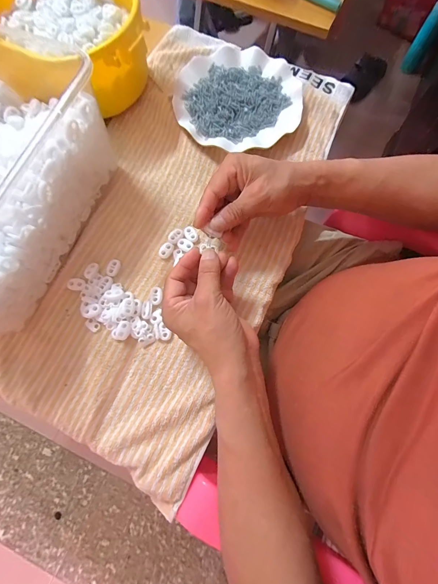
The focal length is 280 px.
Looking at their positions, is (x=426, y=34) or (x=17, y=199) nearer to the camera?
(x=17, y=199)

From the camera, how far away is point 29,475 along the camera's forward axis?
2.545ft

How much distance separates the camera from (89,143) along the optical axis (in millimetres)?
306

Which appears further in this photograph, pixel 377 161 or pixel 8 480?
pixel 8 480

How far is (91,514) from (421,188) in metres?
0.990

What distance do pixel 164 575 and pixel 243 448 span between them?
73.5cm

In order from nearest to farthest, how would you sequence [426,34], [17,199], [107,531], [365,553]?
1. [365,553]
2. [17,199]
3. [107,531]
4. [426,34]

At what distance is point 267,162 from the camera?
0.285m

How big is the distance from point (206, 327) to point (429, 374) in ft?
0.597

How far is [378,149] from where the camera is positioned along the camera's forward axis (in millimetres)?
1031

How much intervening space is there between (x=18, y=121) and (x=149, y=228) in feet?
0.628

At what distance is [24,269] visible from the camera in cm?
29.4

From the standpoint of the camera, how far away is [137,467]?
304 mm

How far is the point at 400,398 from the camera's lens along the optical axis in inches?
8.57

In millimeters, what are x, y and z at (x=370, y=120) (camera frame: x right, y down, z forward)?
(581, -659, 1024)

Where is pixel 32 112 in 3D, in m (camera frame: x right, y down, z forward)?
(-0.223, -0.216, 0.331)

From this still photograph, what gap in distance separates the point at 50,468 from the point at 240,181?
35.65 inches

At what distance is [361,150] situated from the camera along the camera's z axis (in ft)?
3.445

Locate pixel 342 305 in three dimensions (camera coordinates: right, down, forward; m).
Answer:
(0.131, 0.013, 0.287)

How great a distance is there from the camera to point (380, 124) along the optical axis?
3.325ft

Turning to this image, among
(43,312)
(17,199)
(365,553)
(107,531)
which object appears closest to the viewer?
(365,553)

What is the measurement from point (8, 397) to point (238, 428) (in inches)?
10.64

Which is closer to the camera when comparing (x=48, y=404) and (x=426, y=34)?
(x=48, y=404)
